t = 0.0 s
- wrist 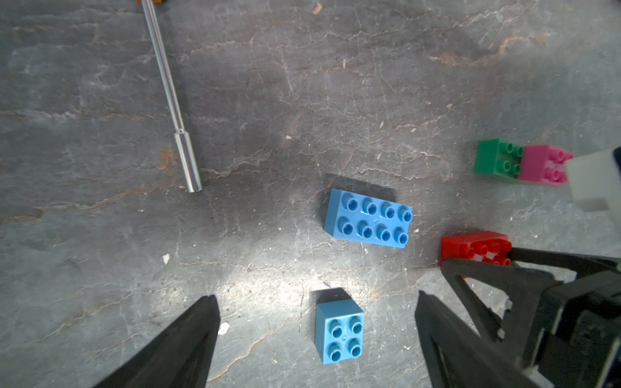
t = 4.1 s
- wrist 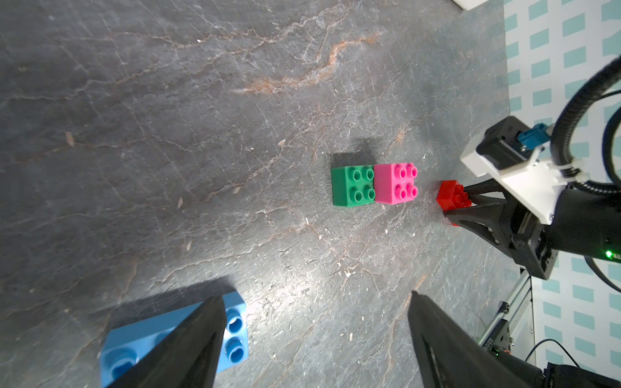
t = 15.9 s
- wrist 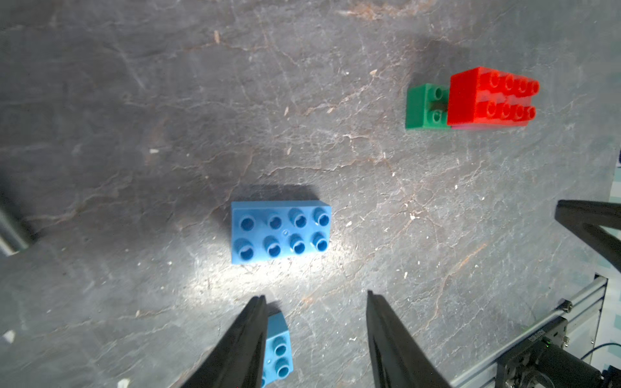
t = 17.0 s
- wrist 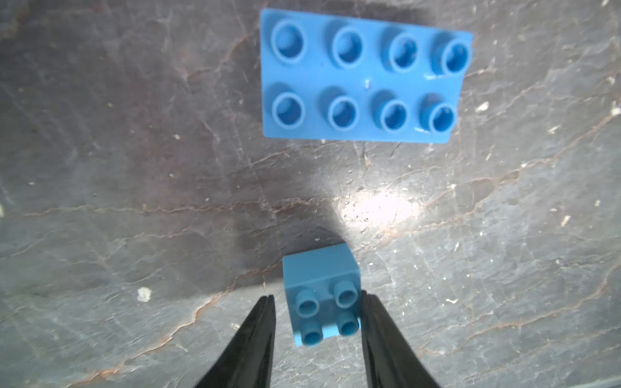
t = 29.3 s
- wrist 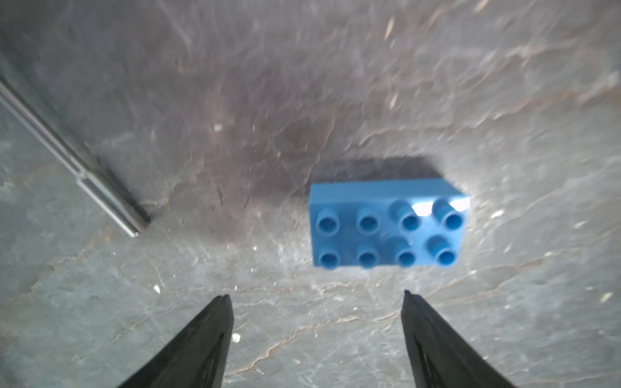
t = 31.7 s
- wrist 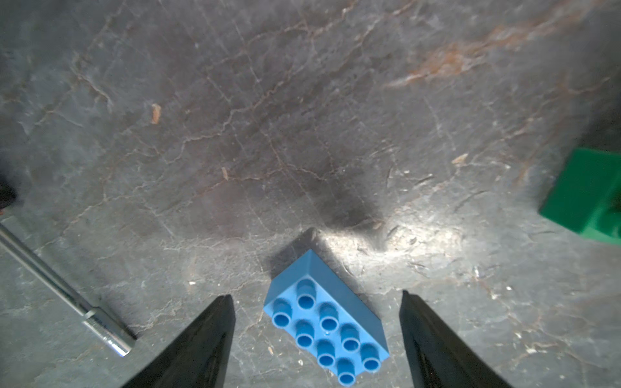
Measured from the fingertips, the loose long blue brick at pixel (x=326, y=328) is 0.6 inches away.
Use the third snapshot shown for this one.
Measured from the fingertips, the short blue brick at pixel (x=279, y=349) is 3.0 inches away.
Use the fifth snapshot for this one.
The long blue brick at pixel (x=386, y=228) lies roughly 1.8 inches from the fingertips.
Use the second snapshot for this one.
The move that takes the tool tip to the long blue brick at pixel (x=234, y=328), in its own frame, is 1.8 inches to the left, 1.3 inches down and 0.6 inches forward.
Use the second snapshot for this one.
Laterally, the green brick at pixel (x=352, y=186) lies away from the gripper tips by 1.3 inches to the right.
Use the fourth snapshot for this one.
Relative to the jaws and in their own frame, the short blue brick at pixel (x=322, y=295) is 0.1 inches to the right, 0.5 inches up and 0.1 inches back.
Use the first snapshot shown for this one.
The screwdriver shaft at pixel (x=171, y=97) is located 5.1 inches from the end effector's fingertips.
